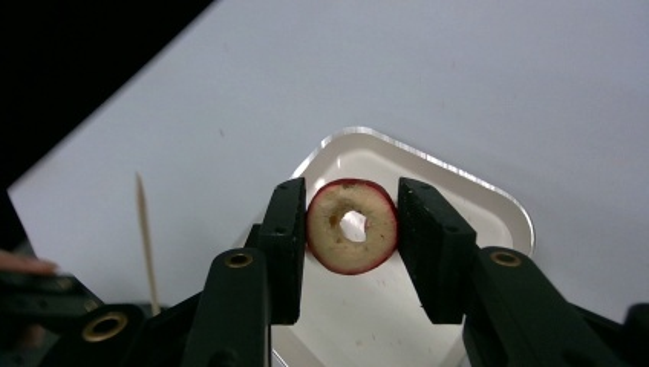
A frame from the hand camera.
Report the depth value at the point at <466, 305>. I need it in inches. 2.8 in
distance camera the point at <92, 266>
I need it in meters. 0.300 m
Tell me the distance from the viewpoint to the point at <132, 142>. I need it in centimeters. 37.6 cm
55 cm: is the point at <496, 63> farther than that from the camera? no
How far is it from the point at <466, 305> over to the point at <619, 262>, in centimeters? 15.3 cm
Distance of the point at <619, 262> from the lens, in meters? 0.167 m
